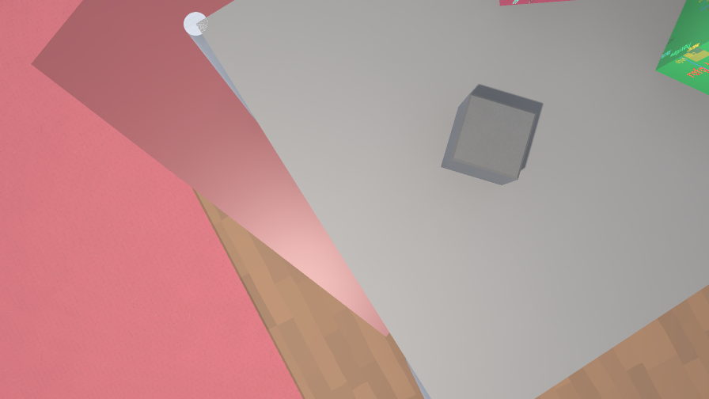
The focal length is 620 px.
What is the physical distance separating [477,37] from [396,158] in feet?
0.224

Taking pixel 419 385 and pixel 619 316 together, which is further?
pixel 419 385

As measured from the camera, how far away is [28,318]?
1.155 meters

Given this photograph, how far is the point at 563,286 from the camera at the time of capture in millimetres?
282

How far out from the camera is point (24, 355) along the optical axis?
1.150 meters

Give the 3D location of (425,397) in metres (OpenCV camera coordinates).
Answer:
(0.041, 0.116, 0.361)

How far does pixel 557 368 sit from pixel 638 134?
0.114 m

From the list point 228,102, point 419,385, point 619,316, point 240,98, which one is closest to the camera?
point 619,316

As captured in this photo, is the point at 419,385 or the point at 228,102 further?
the point at 228,102

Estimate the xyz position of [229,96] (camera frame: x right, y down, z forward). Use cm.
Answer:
(-10.2, -8.4, 50.1)

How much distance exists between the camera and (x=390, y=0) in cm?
28.9

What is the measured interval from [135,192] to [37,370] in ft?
1.229

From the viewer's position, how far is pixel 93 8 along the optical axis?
0.504 metres

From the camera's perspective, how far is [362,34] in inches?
11.34

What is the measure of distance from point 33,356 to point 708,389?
1107mm

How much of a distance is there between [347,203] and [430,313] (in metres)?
0.062

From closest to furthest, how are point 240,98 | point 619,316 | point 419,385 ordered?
point 619,316
point 419,385
point 240,98

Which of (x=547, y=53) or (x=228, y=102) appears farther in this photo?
(x=228, y=102)

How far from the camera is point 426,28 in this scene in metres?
0.289

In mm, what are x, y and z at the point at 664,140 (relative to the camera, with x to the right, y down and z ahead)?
(143, -27, 287)

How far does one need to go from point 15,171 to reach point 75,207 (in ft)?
0.441

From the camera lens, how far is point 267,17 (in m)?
0.288

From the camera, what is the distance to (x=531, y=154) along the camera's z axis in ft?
0.936
